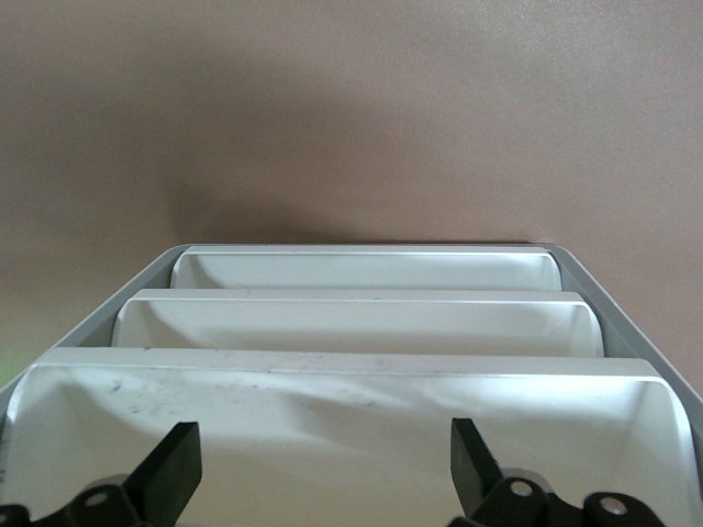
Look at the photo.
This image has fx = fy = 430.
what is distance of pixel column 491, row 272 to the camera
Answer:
approximately 27.7 centimetres
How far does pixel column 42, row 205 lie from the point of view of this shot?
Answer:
approximately 31.2 centimetres
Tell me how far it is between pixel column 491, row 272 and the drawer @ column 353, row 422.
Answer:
approximately 14.9 centimetres
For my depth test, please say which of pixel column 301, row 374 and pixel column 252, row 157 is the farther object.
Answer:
pixel column 252, row 157
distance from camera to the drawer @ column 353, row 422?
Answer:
approximately 17.5 centimetres
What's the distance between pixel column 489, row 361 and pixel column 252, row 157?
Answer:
approximately 20.2 centimetres
